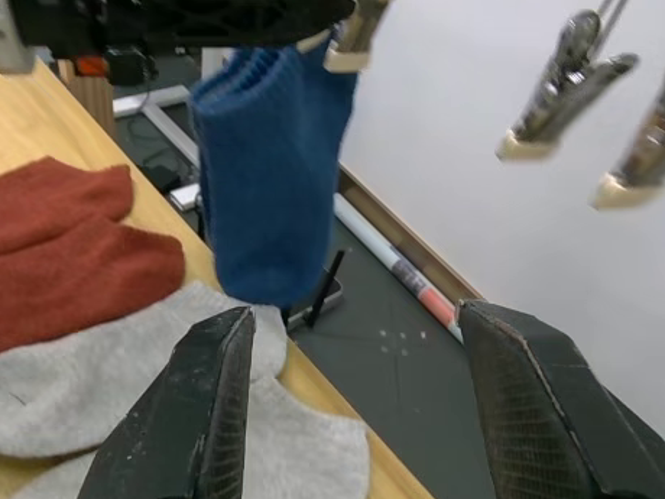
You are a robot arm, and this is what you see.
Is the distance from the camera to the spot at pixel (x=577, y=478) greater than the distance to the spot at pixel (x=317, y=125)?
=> nope
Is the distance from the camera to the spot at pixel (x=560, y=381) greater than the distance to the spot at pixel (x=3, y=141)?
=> nope
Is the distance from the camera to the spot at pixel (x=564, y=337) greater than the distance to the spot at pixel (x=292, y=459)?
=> nope
